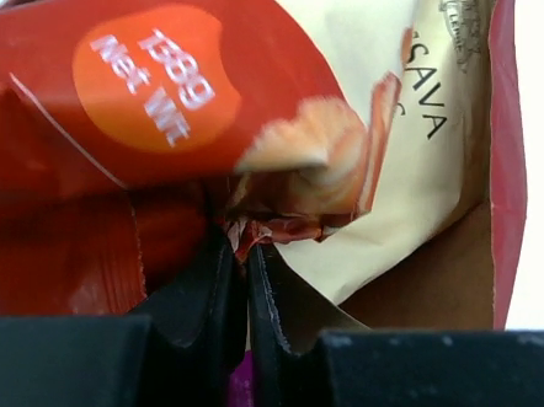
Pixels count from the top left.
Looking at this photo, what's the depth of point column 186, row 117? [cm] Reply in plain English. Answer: The camera's distance to point column 186, row 117 comes out to 9.0 cm.
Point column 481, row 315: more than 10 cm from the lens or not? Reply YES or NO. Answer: YES.
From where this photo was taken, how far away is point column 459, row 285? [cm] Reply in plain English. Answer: From the viewpoint of this photo, point column 459, row 285 is 16.7 cm away.
